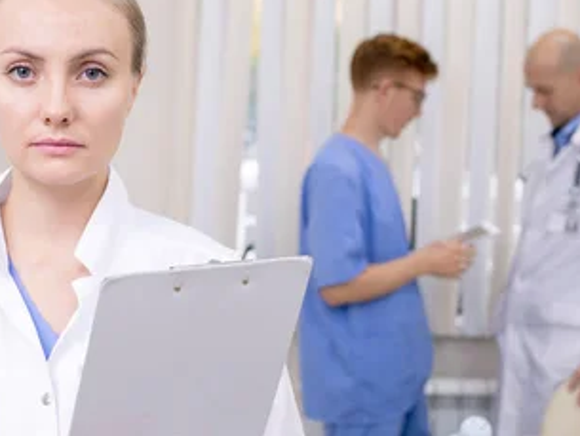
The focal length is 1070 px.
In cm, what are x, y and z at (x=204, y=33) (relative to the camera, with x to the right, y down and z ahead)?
(-26, -57, 330)

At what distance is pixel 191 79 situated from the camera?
3.25 meters

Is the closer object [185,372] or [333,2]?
[185,372]

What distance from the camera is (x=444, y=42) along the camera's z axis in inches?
134

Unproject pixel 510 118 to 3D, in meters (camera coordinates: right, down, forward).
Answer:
(0.68, -0.30, 3.41)

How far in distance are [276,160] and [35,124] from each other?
2.26 metres

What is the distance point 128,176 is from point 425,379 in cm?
109

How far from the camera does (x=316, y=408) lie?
10.0ft

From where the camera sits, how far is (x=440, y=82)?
3.40 metres

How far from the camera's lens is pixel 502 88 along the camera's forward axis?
3.42m

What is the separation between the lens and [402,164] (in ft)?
11.1

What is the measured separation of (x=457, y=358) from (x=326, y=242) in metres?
0.84

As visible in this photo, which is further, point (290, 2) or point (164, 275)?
point (290, 2)

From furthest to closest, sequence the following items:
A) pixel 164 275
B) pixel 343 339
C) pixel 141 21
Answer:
pixel 343 339, pixel 141 21, pixel 164 275

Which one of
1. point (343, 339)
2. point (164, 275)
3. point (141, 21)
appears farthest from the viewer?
point (343, 339)

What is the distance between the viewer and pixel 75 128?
44.2 inches

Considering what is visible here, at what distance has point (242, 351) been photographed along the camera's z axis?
1.08 metres

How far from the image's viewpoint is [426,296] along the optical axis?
3.45 metres

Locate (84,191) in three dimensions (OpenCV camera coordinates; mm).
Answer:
(-236, -31, 1221)

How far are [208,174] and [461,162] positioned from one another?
2.57ft

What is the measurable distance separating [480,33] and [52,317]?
2.47 metres

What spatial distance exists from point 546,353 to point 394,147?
2.52ft

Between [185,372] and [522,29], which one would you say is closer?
[185,372]
